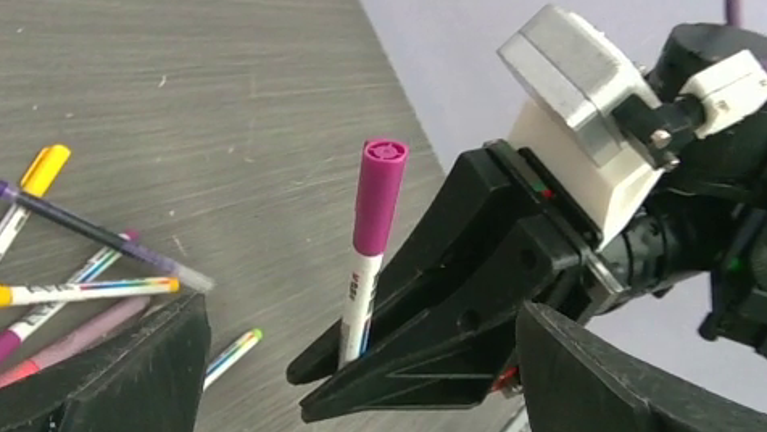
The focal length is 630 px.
Give me the fingertip distance to the pen at [7, 191]. Report lengths in inches. -> 11.2 inches
how far forward along the tool axis is the magenta cap at [382, 165] relative to the finger tips
Report lengths in inches. -> 1.6 inches
Need the left-right offset of the magenta cap at [382, 165] wrt the fingertips. Report lengths in inches. -> right by 0.2 inches
